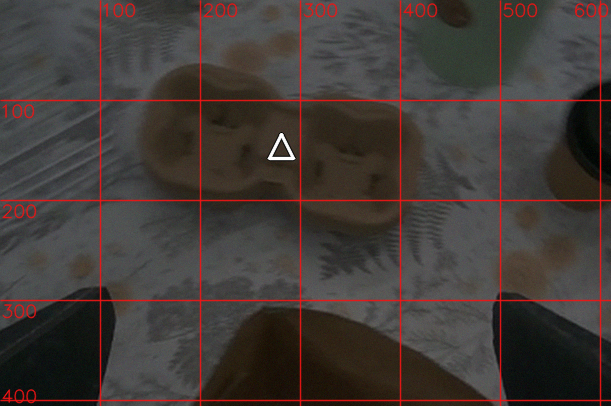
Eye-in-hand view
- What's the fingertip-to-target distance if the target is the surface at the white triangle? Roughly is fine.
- It's 14 inches.
